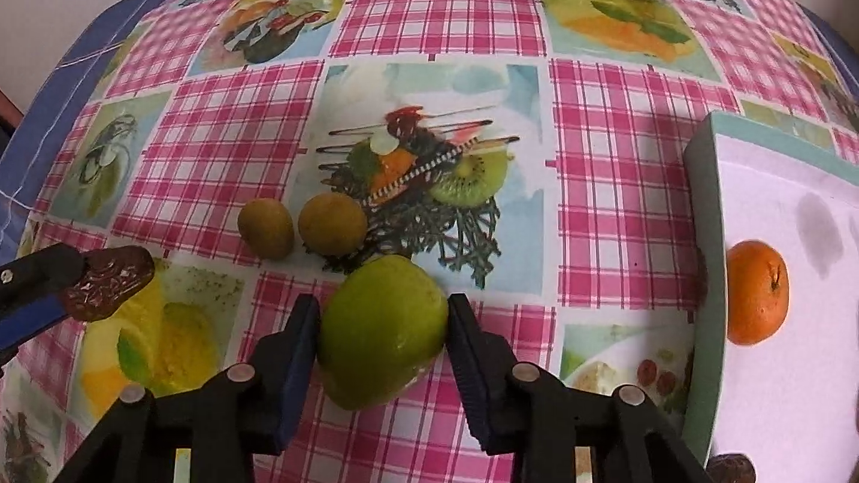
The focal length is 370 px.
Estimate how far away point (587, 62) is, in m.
0.160
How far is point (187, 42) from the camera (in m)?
0.262
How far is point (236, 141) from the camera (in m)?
0.194
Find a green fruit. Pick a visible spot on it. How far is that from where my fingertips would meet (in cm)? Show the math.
Where the fingertips would meet: at (381, 310), depth: about 12.9 cm
Green fruit: at (383, 331), depth: about 9.3 cm
Forward = object depth - fingertip depth = 9.3 - 12.9 = -3.6 cm
Right of the fingertips: about 0.0 cm
Down from the fingertips: about -0.4 cm
Straight-line distance = sqrt(forward^2 + right^2 + down^2) = sqrt((-3.6)^2 + 0.0^2 + (-0.4)^2) = 3.6 cm
